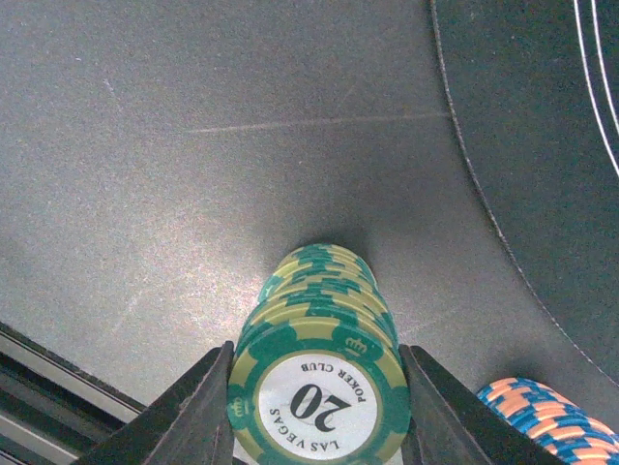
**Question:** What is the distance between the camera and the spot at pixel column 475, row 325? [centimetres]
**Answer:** 15.0 centimetres

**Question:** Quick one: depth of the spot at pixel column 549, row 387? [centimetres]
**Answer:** 15.4 centimetres

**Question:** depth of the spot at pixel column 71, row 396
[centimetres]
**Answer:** 16.5 centimetres

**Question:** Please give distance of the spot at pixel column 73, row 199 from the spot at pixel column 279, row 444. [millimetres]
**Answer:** 118 millimetres

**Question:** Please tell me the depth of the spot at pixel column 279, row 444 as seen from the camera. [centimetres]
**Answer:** 8.2 centimetres

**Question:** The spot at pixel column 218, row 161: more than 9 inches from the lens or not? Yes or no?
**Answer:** no

